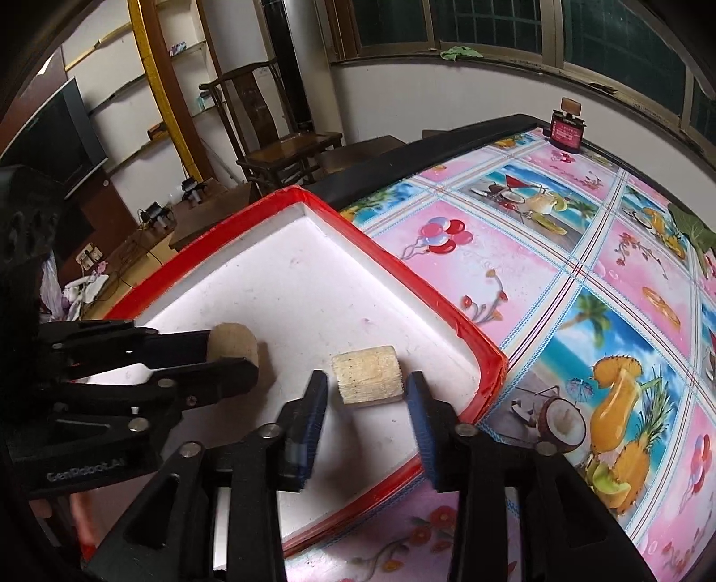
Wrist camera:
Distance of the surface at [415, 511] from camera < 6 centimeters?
No
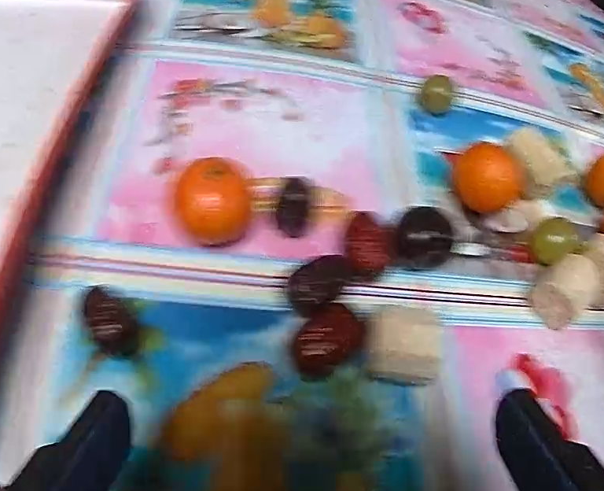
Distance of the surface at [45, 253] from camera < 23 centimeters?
Yes
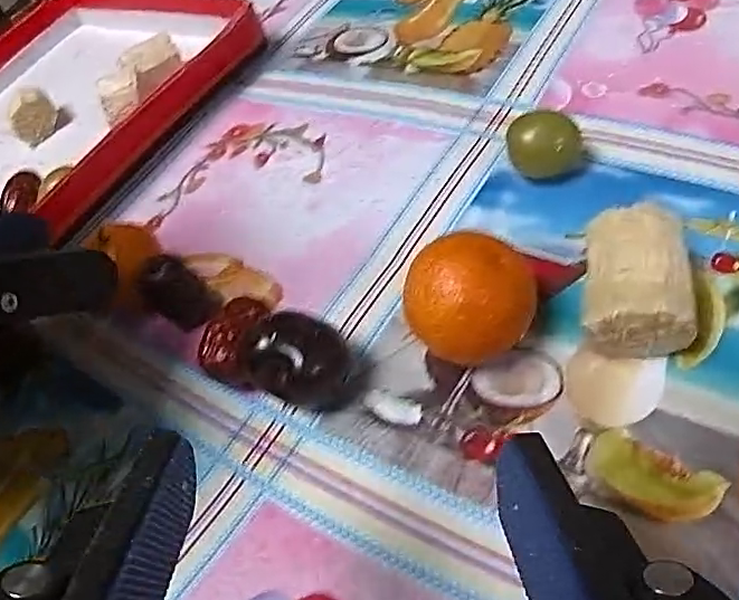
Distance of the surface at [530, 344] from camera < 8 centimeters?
No
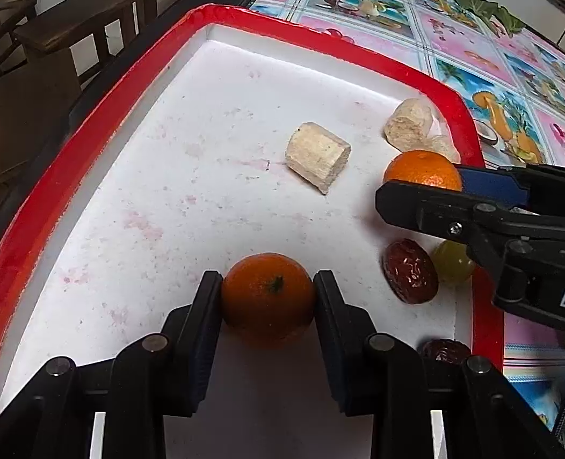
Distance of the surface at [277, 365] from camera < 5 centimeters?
No
